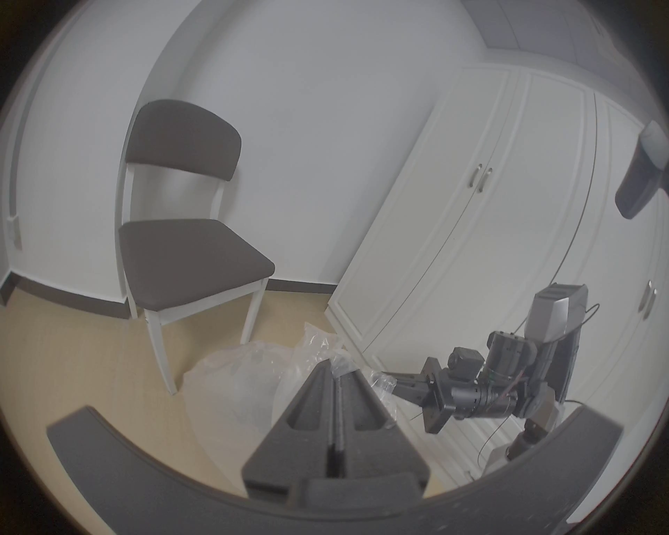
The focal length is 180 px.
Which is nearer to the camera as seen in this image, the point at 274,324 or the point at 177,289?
the point at 177,289

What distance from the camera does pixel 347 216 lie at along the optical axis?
110.9cm

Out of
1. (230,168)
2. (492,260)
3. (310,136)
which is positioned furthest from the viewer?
(310,136)

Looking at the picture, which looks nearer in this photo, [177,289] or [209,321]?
[177,289]

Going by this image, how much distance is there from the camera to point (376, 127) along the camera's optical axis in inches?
32.86

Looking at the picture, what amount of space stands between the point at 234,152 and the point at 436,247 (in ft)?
2.82

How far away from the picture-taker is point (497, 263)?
19.04 inches

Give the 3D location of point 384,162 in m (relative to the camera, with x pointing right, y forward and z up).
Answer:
(0.312, 0.996, 0.650)

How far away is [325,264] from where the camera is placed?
1.25 meters

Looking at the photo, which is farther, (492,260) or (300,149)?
(300,149)

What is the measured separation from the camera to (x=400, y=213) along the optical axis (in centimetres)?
81.3

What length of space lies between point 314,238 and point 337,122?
65.3 cm

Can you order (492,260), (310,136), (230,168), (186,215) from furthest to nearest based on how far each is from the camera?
(310,136) → (186,215) → (230,168) → (492,260)

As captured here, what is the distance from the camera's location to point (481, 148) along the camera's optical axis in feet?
1.68

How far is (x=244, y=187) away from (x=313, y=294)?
863 millimetres

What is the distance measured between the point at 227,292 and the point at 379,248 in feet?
2.31

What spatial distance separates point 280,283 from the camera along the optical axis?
1.14 meters

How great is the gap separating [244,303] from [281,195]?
1.983ft

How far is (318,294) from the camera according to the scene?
1.36 meters

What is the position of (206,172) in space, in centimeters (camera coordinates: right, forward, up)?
(-43.3, 49.2, 32.4)

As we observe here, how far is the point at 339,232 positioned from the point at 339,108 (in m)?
0.71

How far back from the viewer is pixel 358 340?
0.91 metres

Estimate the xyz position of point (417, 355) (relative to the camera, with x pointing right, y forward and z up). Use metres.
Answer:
(0.345, 0.658, -0.361)
